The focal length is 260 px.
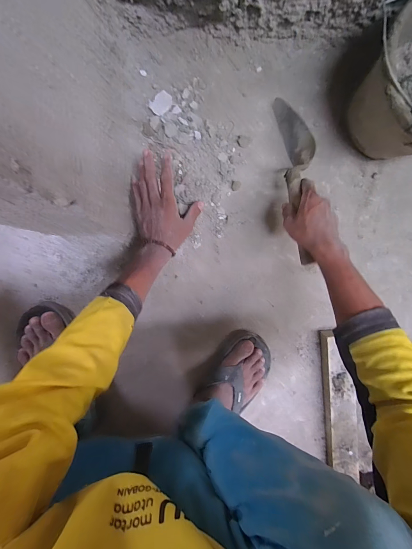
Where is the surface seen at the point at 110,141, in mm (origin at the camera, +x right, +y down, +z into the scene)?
(-134, -187, 358)

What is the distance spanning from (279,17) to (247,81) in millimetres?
100

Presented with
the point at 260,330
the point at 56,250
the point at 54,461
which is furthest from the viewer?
the point at 260,330

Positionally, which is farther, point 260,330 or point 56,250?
point 260,330

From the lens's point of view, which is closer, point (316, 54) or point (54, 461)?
point (54, 461)

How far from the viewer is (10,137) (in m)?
0.153

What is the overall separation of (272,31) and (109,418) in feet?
2.571

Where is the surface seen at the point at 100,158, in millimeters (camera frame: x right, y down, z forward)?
(-131, -144, 316)

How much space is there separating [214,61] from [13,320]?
627 mm

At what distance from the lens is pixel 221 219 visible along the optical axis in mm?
518

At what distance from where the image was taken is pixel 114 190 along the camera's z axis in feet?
1.229

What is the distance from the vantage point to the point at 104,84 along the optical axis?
335 mm

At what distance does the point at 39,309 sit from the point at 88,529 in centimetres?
39.5

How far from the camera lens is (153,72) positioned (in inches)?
18.47

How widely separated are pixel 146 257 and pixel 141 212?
85 millimetres

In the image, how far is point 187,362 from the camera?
20.71 inches

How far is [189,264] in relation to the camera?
517mm

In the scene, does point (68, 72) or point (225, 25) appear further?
point (225, 25)

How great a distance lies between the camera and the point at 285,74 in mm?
516

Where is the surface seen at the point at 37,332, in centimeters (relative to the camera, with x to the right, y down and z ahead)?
(-31.1, 10.8, 47.2)

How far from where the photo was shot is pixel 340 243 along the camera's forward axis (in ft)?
1.245

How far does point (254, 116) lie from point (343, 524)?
60.1cm

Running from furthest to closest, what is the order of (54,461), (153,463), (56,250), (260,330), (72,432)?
(260,330), (56,250), (153,463), (72,432), (54,461)
